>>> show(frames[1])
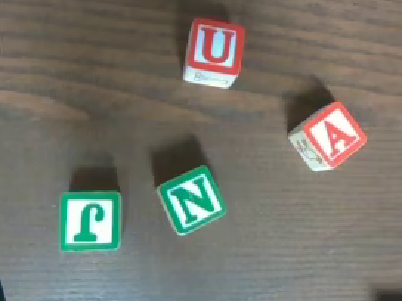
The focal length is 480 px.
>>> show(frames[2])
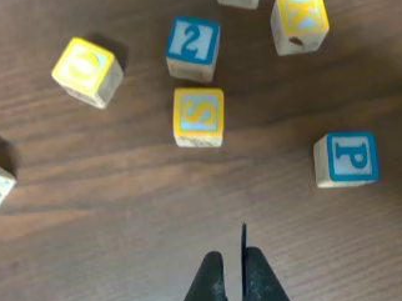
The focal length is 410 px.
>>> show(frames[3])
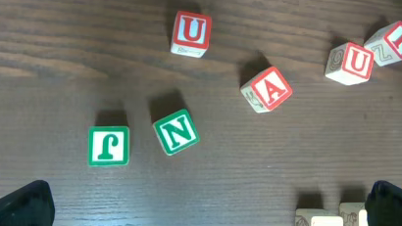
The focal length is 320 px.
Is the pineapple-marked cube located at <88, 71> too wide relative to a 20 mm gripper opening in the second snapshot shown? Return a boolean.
true

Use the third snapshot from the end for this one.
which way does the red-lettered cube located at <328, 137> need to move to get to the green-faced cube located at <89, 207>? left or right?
left

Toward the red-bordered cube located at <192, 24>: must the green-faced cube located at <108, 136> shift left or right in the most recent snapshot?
right

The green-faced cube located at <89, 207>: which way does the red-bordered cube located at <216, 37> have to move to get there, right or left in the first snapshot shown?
left

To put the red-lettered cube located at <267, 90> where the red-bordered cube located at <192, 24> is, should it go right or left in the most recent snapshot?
left

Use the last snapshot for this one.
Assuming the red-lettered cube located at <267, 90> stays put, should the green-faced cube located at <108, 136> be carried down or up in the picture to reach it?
up

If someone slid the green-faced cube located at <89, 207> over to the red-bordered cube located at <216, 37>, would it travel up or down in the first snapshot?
up

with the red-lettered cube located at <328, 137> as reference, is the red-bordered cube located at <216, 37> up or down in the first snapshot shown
up

